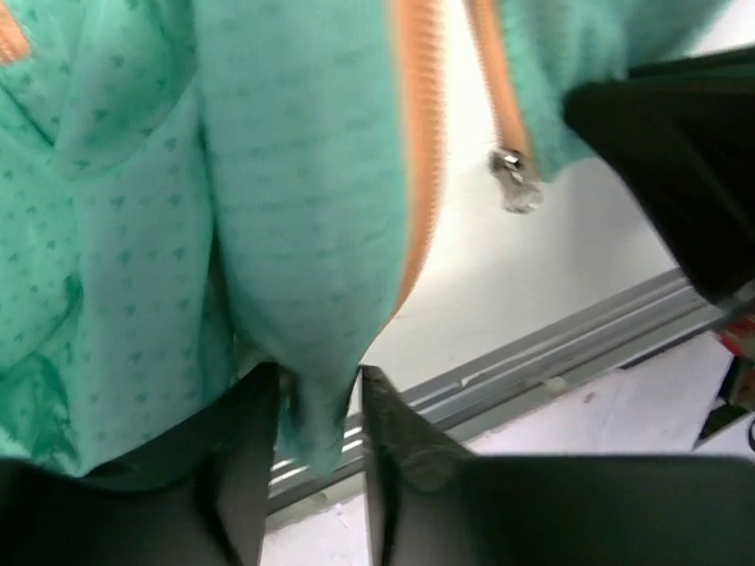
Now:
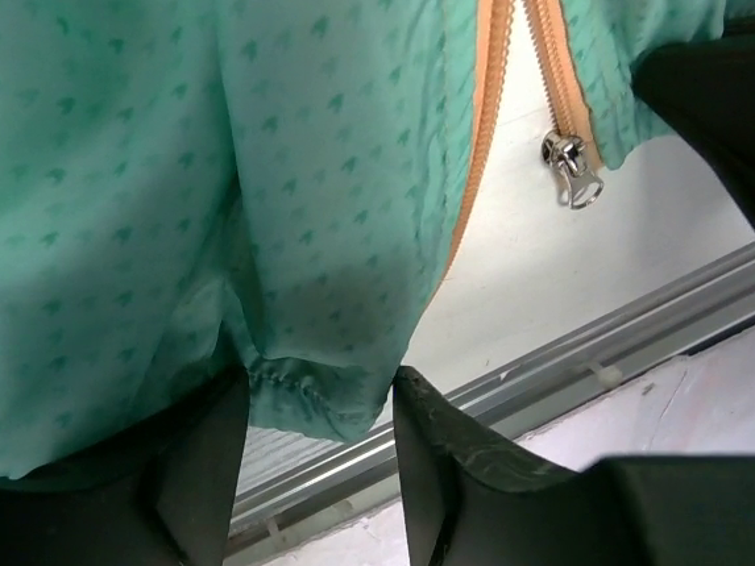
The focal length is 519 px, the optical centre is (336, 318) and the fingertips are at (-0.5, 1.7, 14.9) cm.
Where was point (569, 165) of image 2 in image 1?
[512, 174]
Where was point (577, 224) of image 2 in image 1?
[521, 230]
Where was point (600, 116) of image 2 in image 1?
[535, 136]
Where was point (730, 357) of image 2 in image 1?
[658, 373]
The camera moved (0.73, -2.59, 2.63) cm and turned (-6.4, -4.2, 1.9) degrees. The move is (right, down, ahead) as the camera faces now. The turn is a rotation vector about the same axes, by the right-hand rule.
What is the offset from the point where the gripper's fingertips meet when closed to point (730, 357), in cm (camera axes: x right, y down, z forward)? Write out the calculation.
Match in image 1: (658, 373)
Lens distortion: small
Without the rotation = (658, 373) rotated by (6.4, 4.2, -1.9) degrees = (712, 304)
Parallax in y = 304 - 357 = -53 px
Pixels from centre = 304 - 318 = -14 px
Depth = (focal length · move down - pixels from centre · move ahead) / parallax = (519 · (-2.59) - (-14) · 2.63) / (-53) = (-1344.21 - (-36.82)) / (-53) = -1307.39 / (-53) = 24.7 cm
Right of the camera ≈ 19.1 cm
Down from the camera ≈ 1.9 cm
From the fingertips = (right, down, depth) - fingertips = (19.1, 1.9, 24.7) - (-0.5, 1.7, 14.9) = (19.6, 0.2, 9.8) cm
Between the fingers? no
